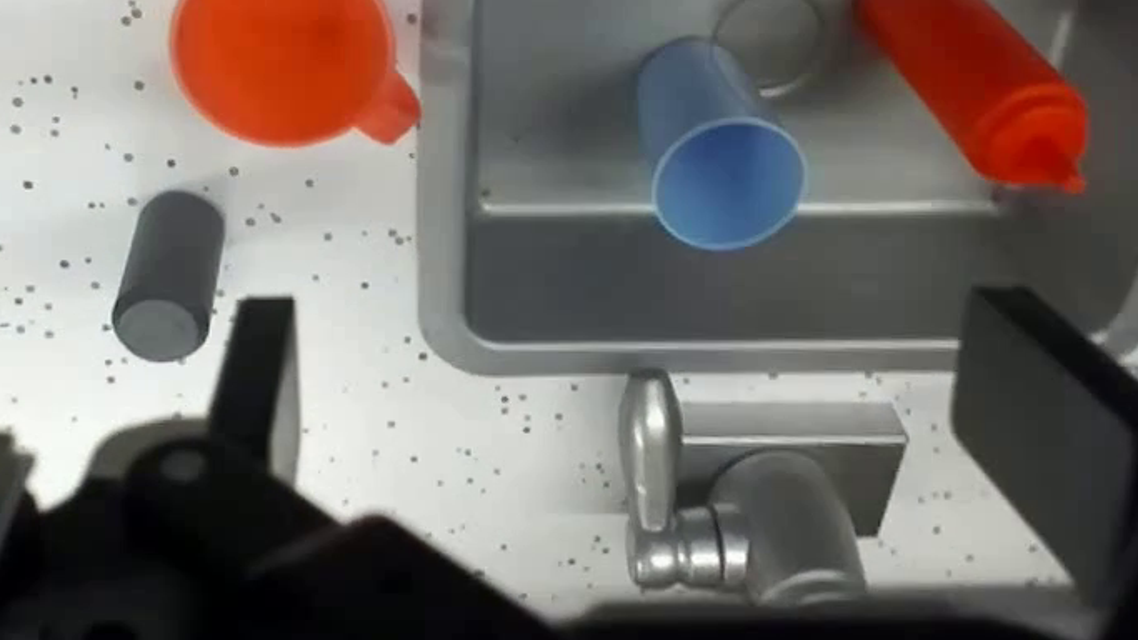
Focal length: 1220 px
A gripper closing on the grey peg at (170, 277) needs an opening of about 3 cm.
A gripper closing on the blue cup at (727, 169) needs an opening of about 4 cm.
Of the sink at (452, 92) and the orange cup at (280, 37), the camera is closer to the orange cup.
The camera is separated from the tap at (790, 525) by 40 cm.
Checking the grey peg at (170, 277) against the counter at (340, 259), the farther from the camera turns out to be the counter.
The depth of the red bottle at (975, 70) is 37 cm.
